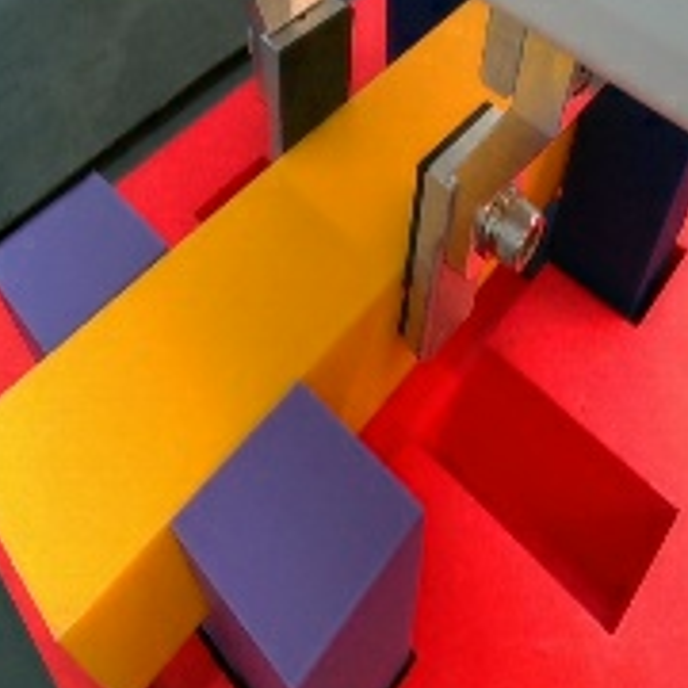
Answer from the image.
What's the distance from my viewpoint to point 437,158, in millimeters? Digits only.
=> 111
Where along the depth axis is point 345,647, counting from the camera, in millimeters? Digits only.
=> 94
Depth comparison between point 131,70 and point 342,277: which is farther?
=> point 131,70
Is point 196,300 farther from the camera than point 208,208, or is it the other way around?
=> point 208,208
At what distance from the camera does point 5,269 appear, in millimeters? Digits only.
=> 128
